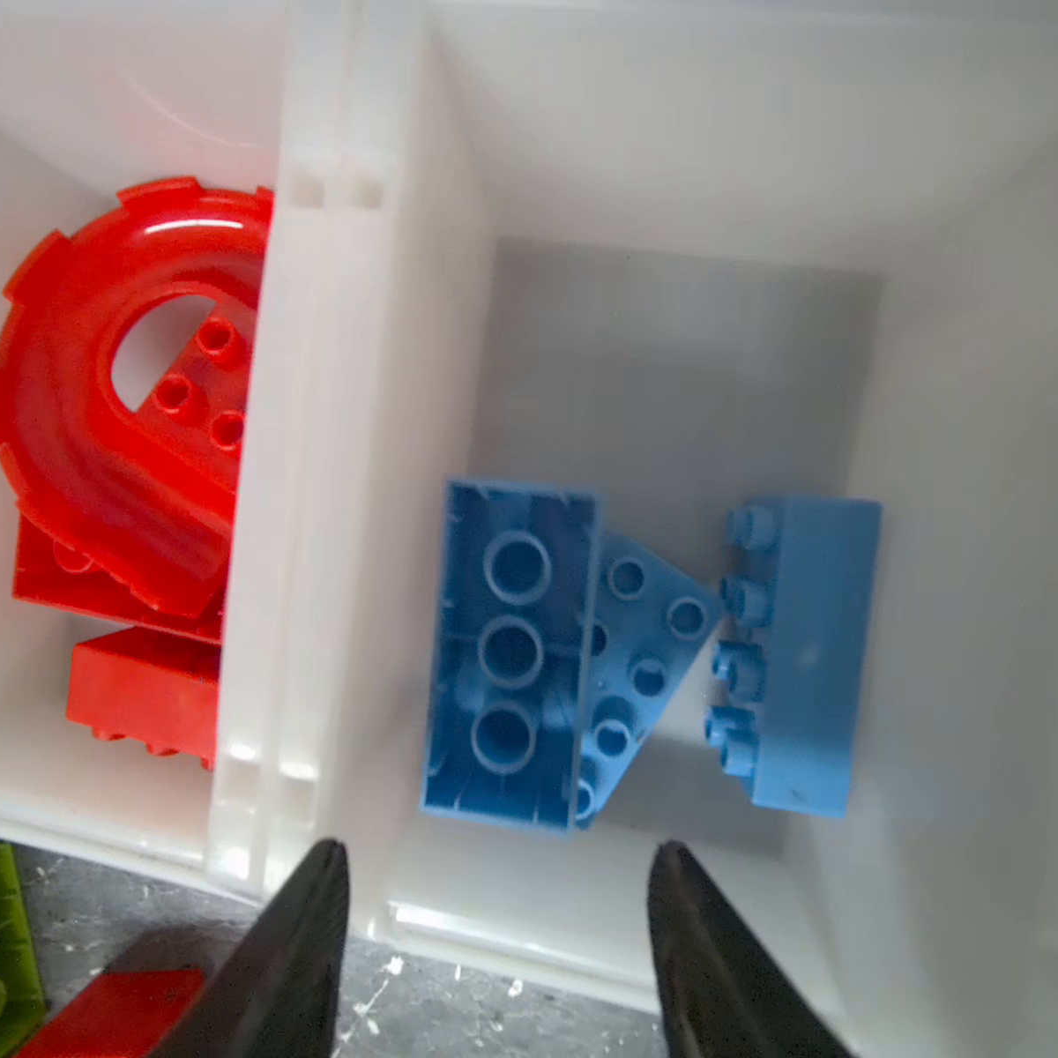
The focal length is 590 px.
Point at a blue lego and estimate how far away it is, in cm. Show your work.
Position in the image: (806, 545)
Edges: (771, 807), (807, 498)
Span in the image = sqrt((807 - 771)^2 + (807 - 498)^2) = 311 px
Real span ≈ 6.1 cm
Distance from the camera = focal length * real span / span in the image = 590 * 6.1 / 311 = 11.6 cm
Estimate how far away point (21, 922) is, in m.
0.194
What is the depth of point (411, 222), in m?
0.093
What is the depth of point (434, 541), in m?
0.126
